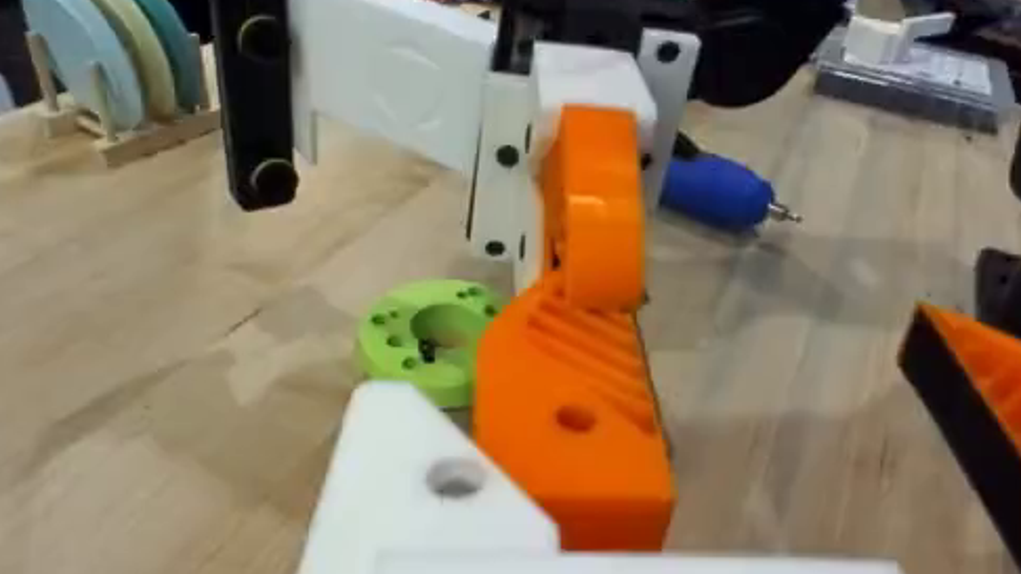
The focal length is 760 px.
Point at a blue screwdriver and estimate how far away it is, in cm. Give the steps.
Pixel: (717, 186)
Endpoints: (716, 227), (745, 166)
Span in pixels = sqrt((745 - 716)^2 + (227 - 166)^2) = 68 px
True span ≈ 4.6 cm
Distance = focal length * true span / span in pixels = 760 * 4.6 / 68 = 51.4 cm
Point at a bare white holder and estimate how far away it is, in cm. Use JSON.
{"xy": [414, 511], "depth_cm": 12.6}
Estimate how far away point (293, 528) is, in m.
0.320
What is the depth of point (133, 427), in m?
0.353
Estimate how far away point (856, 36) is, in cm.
81.2
